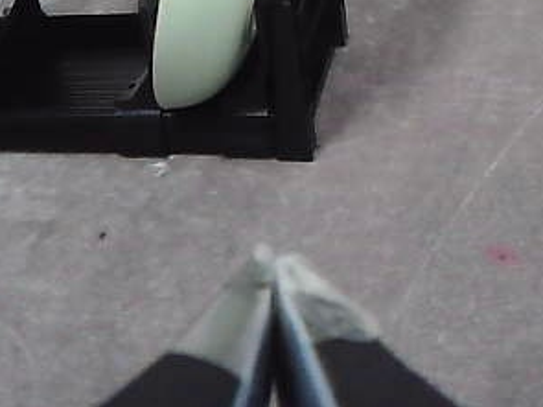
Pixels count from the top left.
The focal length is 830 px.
Is the spot at column 254, row 378 nearer the camera than the spot at column 170, row 45 is?
A: Yes B: No

A

Say which is more distant from the camera: the spot at column 207, row 111 or the spot at column 288, row 291.
A: the spot at column 288, row 291 B: the spot at column 207, row 111

B

What is the depth value of the spot at column 203, row 80?
A: 81mm B: 165mm C: 676mm D: 334mm

D

Is distance camera to the spot at column 348, row 30 smaller than 1100mm?
A: No B: Yes

B

How far is the spot at column 107, row 150 from where the picture was taken?
A: 392mm B: 94mm C: 191mm

A

Estimate the distance that separates the spot at column 203, row 80 and the spot at column 254, row 378.
A: 167mm B: 240mm

B

Give an estimate of the distance between the spot at column 348, row 30 and the spot at column 288, row 291.
A: 784mm B: 359mm

B

What distance is there between the spot at column 170, row 45 and the spot at column 207, row 111?
A: 263mm B: 104mm C: 165mm D: 65mm

D

